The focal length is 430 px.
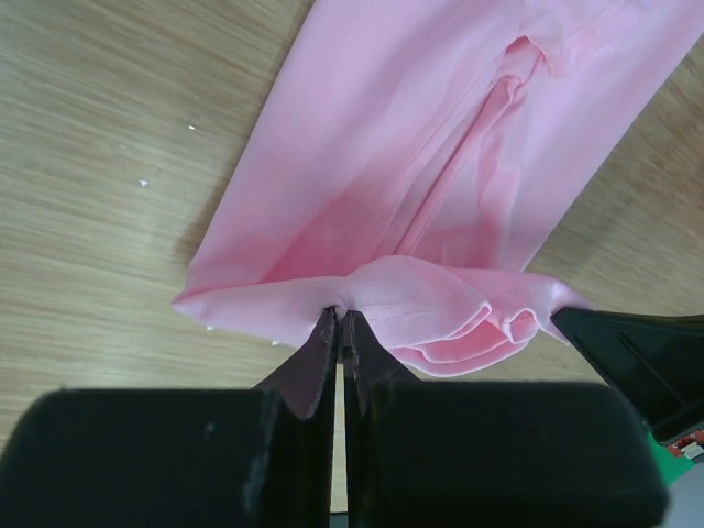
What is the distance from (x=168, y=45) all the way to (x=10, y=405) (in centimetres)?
23.4

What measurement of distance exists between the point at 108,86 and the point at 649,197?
38.8 cm

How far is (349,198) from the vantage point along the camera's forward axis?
9.97 inches

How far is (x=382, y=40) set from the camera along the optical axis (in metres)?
0.210

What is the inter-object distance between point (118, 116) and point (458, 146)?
0.597 feet

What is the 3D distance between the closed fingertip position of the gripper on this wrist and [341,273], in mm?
126

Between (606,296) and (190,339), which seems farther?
(606,296)

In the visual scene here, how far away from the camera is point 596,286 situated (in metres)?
0.393

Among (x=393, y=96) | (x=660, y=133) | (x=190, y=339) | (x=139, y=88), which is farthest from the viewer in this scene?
(x=660, y=133)

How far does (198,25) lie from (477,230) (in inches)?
8.14

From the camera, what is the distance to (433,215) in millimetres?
277

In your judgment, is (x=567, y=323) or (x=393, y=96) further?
(x=567, y=323)

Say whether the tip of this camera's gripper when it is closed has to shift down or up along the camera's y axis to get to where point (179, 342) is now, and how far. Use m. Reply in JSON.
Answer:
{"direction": "down", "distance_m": 0.031}

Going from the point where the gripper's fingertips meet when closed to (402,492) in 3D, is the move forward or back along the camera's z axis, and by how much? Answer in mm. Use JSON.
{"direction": "back", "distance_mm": 117}

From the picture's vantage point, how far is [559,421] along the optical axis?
3.2cm

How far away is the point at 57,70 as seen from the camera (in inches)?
7.14

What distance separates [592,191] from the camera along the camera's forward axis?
0.326 metres

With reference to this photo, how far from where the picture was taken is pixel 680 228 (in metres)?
0.387

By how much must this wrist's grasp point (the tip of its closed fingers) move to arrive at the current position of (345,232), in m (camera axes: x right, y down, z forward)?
(-0.001, -0.039, 0.115)

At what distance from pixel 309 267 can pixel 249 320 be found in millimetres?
59

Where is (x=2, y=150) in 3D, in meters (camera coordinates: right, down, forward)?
(-0.156, -0.052, 0.190)

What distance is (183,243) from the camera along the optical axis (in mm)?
242

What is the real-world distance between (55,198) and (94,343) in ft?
0.309

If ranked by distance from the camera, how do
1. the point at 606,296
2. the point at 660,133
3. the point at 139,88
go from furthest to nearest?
the point at 606,296 → the point at 660,133 → the point at 139,88

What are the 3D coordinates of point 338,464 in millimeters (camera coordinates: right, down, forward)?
(-3, 45, 98)

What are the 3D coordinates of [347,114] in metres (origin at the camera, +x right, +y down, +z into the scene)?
(-0.003, -0.079, 0.225)

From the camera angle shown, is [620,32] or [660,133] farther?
[660,133]
